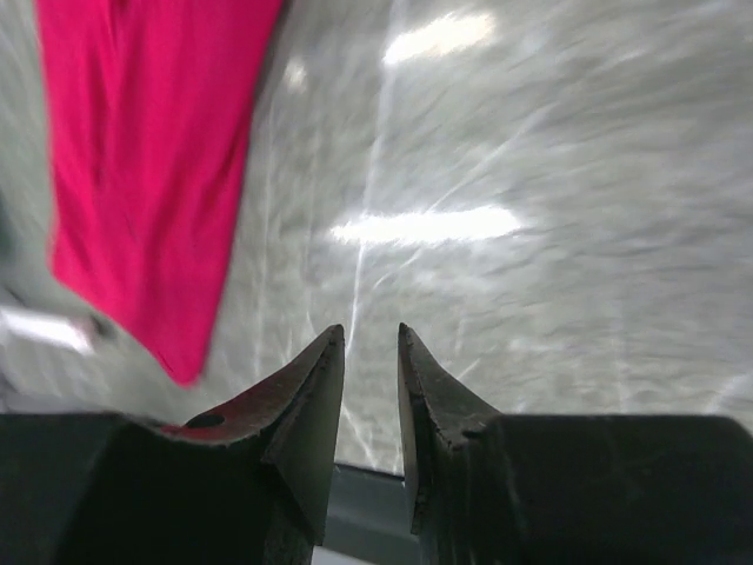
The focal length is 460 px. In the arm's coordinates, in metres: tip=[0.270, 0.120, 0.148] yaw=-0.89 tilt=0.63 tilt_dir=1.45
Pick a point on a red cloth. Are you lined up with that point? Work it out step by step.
Red cloth: pixel (150, 77)
Going straight down, the gripper lands at: (488, 221)
Gap right in the image ~ -0.232 m
Gap up in the image ~ 0.073 m
Image right, in the arm's axes = (cos(yaw), sin(yaw)) = (cos(-0.89), sin(-0.89)) = (0.629, -0.777)
Image up, in the arm's axes = (-sin(yaw), cos(yaw)) = (0.777, 0.629)
Move = gap right * image right + gap up * image up = -0.232 * (0.629, -0.777) + 0.073 * (0.777, 0.629) = (-0.089, 0.226) m
Goal = tip + move = (0.270, 0.120) + (-0.089, 0.226) = (0.181, 0.346) m
Distance to move = sqrt((-0.089)**2 + 0.226**2) = 0.243 m
Lined up (within 0.02 m)? 0.243 >= 0.02, so no
